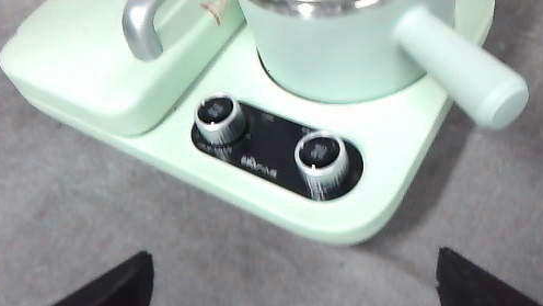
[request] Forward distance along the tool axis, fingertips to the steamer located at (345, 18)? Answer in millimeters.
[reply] 189 millimeters
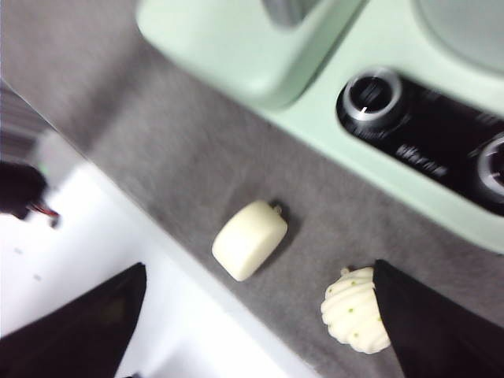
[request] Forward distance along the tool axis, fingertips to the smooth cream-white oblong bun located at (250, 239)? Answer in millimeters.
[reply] 137 millimeters
